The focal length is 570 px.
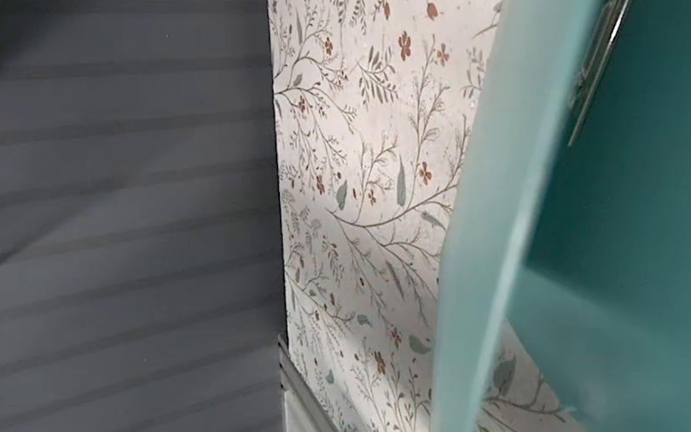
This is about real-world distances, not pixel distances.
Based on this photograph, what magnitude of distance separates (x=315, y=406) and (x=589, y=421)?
45.5 centimetres

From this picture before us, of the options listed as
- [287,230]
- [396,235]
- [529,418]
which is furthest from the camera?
[287,230]

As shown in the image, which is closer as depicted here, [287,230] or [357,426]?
[357,426]

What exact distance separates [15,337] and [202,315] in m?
0.18

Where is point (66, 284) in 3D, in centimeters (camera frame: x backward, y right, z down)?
(-66.7, -28.4, 6.3)

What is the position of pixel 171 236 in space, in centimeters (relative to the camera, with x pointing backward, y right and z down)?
(-69.3, -18.9, 1.8)

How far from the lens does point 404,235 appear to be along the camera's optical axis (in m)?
0.41

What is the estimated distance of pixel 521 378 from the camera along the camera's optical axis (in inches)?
12.31

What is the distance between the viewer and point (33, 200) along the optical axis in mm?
630

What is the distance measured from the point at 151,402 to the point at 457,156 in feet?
1.83

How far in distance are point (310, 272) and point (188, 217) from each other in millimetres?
168

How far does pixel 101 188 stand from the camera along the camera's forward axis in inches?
25.55

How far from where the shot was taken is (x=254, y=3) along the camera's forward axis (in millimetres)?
650

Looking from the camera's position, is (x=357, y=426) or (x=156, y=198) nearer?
(x=357, y=426)

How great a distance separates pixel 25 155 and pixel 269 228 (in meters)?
0.26

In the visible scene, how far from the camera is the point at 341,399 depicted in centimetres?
59.6

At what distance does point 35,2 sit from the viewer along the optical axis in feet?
1.89

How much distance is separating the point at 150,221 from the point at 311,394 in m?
0.26

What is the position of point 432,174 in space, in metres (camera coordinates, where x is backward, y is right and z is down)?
(-0.364, 0.057, -0.026)

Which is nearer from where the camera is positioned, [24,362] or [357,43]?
[357,43]

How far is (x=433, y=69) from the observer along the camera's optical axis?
341 millimetres

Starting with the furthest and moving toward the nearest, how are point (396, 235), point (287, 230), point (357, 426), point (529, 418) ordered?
point (287, 230) > point (357, 426) > point (396, 235) > point (529, 418)

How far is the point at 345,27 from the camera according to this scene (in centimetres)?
44.6
